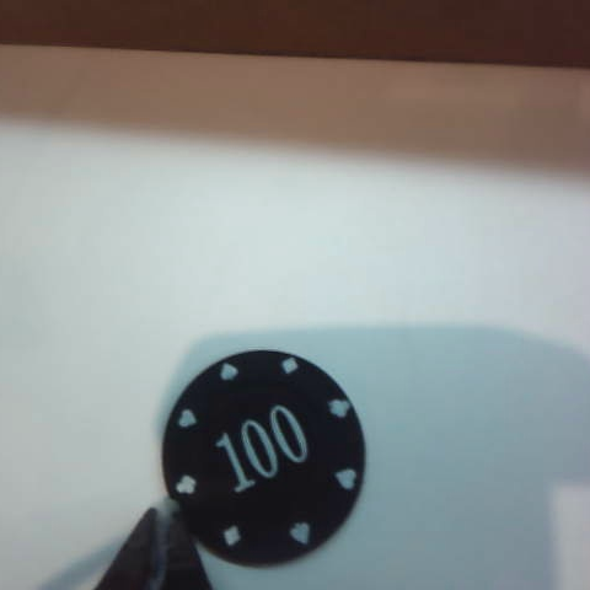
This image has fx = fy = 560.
Test item: indicate whether the black chip located at [264, 443] is located left or right of the gripper.
1. left
2. right
Answer: 2.
Determine the axial distance between the fingertips and the black chip located at [264, 443].
Answer: 1.1 cm
How far above or below the gripper's pointing line does the black chip located at [264, 443] sit in the in-hand camera?
Answer: Up 0.5 cm
